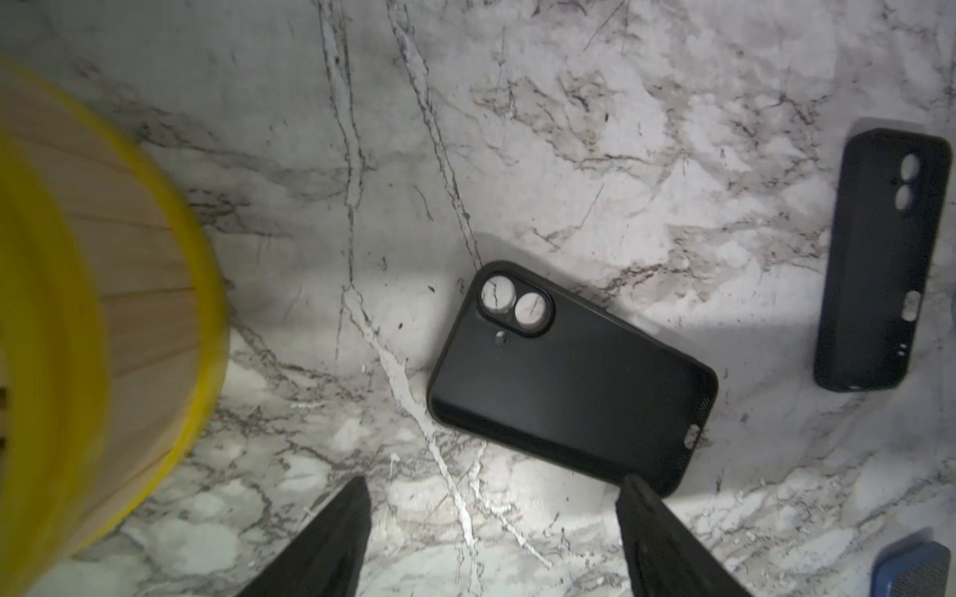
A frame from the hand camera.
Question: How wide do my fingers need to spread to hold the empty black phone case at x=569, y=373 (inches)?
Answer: 3in

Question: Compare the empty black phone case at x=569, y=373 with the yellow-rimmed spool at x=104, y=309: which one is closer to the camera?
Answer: the yellow-rimmed spool

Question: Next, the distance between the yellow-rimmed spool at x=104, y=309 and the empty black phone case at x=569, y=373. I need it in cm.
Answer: 16cm

